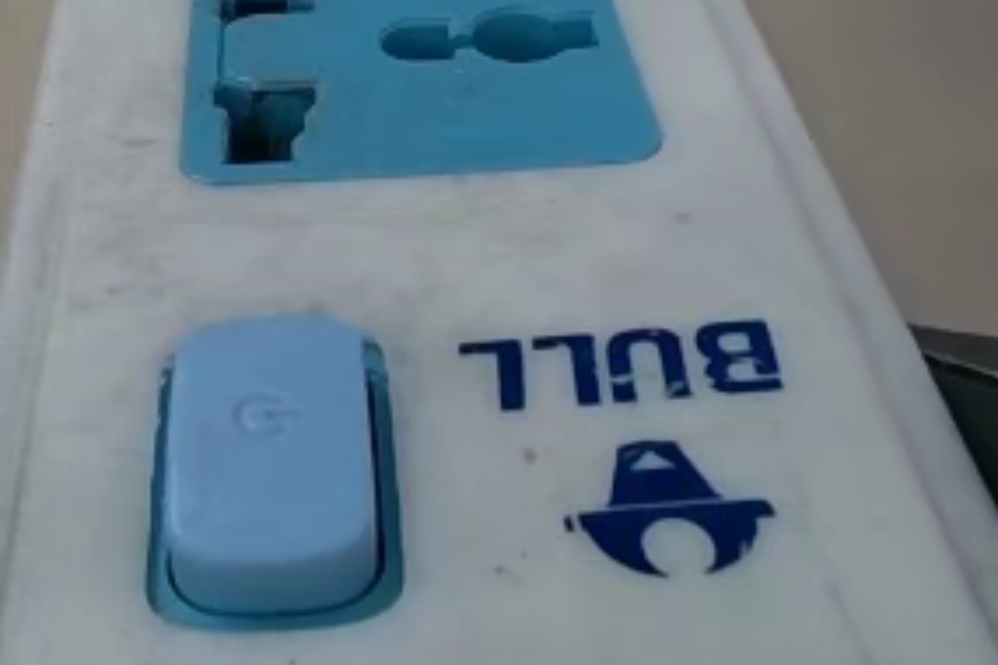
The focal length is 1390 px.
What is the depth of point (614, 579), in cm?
6.8
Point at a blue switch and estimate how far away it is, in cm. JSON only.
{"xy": [274, 537], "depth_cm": 6.6}
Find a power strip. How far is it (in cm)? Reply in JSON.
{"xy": [477, 547], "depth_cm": 6.9}
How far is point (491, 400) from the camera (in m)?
0.074
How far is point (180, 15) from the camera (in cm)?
10.7
